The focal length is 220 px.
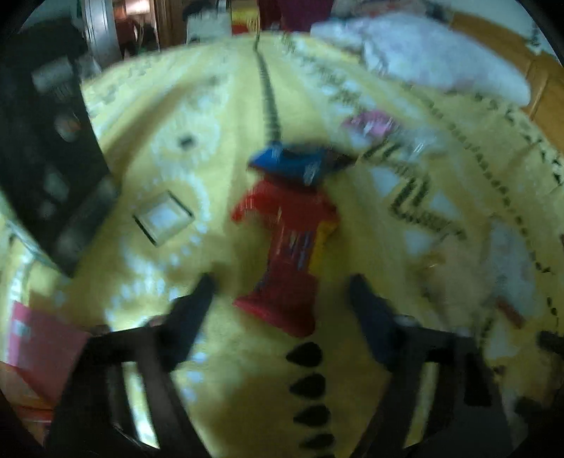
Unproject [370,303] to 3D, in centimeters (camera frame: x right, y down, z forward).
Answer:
(4.1, 3.5, 8.6)

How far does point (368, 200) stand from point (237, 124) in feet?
0.544

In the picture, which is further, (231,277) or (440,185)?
(440,185)

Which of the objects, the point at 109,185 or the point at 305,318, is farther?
the point at 109,185

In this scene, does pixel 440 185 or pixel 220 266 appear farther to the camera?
pixel 440 185

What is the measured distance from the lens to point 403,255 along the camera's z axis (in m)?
0.140

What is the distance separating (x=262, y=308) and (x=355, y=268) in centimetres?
6.7

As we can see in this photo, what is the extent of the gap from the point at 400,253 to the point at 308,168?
0.302 feet

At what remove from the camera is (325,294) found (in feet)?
0.408

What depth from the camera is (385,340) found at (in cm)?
6.6

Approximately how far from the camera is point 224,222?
5.89 inches

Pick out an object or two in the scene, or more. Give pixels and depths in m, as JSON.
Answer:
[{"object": "red packet", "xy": [288, 260], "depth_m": 0.120}]

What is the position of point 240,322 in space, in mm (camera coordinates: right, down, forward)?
(-21, 55, 111)

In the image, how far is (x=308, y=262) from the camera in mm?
122

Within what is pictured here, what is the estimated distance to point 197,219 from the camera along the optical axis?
150 millimetres

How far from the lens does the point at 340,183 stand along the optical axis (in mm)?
181

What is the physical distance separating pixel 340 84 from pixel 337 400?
44.3 centimetres

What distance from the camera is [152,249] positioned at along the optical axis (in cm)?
13.3
